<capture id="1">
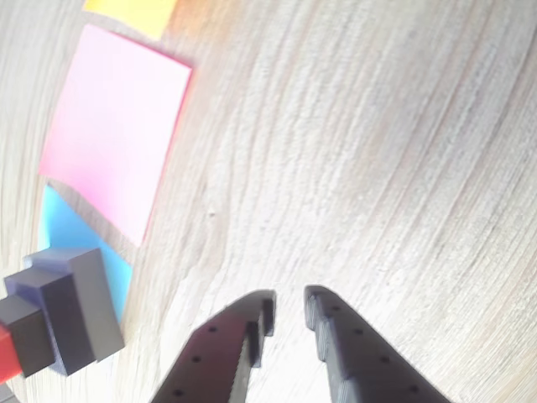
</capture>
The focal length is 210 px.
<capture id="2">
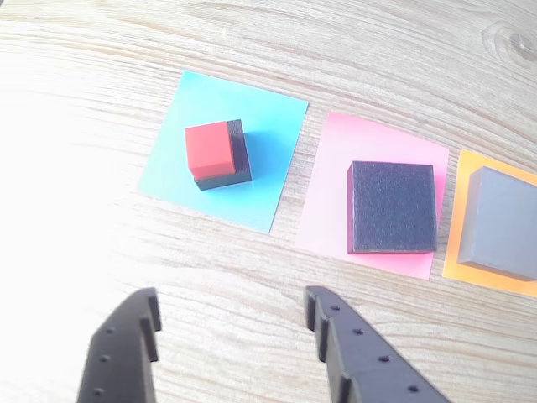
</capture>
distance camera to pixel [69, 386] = 23.2 cm
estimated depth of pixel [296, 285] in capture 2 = 25.8 cm
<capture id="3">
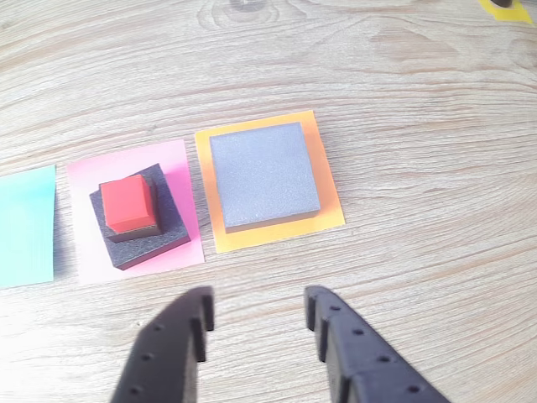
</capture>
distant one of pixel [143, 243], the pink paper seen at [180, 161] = The pink paper seen at [180, 161]
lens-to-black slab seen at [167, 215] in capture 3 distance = 27.0 cm
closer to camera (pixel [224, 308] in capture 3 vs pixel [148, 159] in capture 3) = Pixel [224, 308] in capture 3
